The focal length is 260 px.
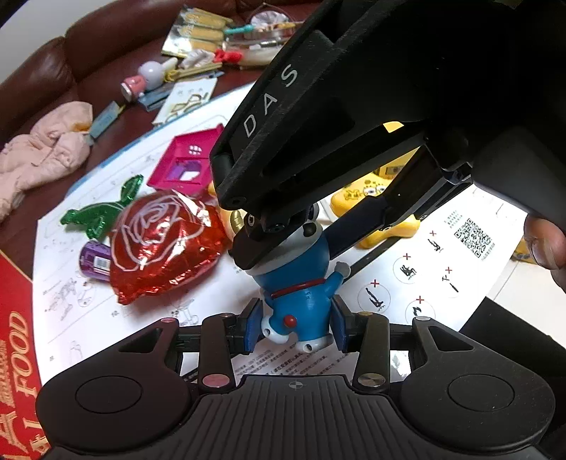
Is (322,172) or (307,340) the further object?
(307,340)

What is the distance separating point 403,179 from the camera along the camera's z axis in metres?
0.12

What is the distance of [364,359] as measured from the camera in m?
0.07

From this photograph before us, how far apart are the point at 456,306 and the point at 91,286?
40.8 cm

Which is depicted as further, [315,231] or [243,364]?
[243,364]

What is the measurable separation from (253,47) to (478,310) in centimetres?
86.0

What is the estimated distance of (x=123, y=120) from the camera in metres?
0.61

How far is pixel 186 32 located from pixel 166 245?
93.3cm

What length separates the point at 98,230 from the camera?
10.82 inches

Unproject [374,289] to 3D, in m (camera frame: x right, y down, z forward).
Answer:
(0.074, 0.045, 0.232)

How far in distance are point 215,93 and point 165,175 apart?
35.8 cm

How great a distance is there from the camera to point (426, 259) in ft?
0.80

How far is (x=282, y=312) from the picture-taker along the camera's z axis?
132mm

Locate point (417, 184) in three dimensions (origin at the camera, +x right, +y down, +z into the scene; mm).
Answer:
(59, -27, 115)

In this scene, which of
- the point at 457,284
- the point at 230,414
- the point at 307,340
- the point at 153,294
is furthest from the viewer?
the point at 457,284

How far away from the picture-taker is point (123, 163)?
39.0 cm

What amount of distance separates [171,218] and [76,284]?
0.20 meters

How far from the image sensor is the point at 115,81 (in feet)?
2.13

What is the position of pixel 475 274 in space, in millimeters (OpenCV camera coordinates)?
(190, 35, 227)

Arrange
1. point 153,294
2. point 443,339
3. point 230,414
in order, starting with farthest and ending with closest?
point 153,294, point 443,339, point 230,414

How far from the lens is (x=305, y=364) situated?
0.656 feet

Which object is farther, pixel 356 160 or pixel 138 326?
pixel 138 326

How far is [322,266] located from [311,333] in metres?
0.04
